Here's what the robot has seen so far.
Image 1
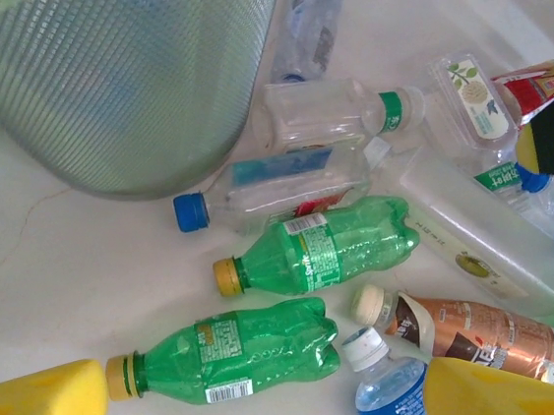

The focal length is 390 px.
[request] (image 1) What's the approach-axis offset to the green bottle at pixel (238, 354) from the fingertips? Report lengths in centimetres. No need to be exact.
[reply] 13
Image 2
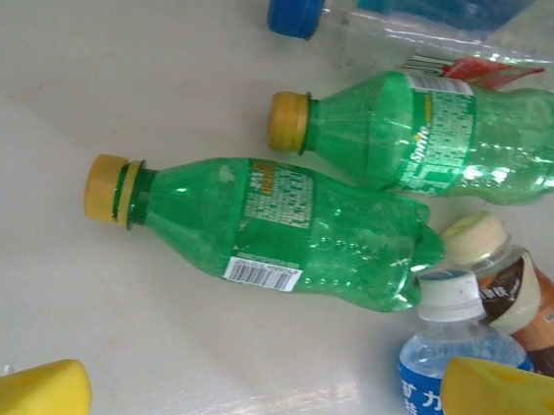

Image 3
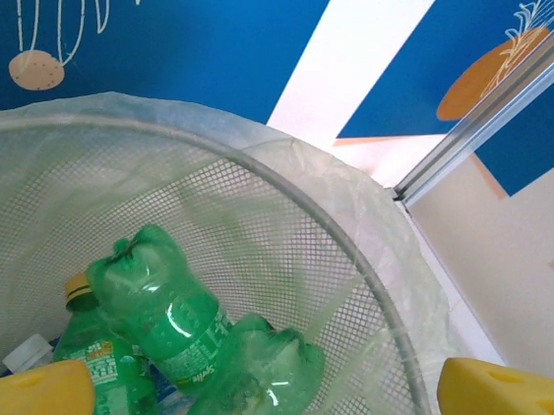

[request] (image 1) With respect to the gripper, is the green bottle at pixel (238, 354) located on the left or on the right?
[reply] left
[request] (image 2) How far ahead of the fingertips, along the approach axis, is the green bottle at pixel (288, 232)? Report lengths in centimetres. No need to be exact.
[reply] 7
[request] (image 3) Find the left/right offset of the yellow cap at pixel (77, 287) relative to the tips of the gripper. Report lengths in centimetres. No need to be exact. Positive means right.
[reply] -13
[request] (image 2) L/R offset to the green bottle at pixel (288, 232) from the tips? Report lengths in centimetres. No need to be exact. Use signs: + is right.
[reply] 1
